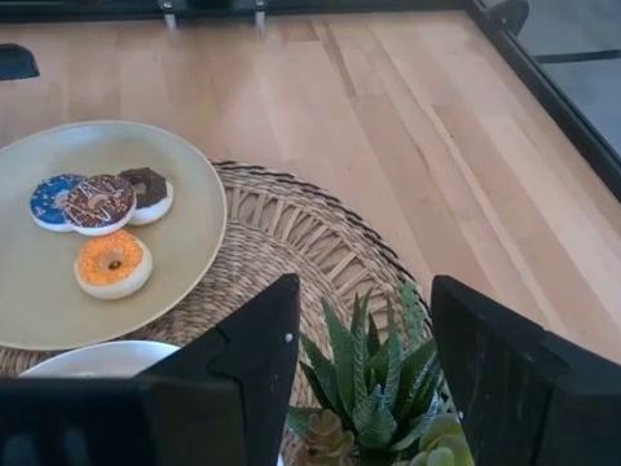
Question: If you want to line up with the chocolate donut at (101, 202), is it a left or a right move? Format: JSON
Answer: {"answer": "left"}

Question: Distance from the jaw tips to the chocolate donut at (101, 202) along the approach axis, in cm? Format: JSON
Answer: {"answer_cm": 19.3}

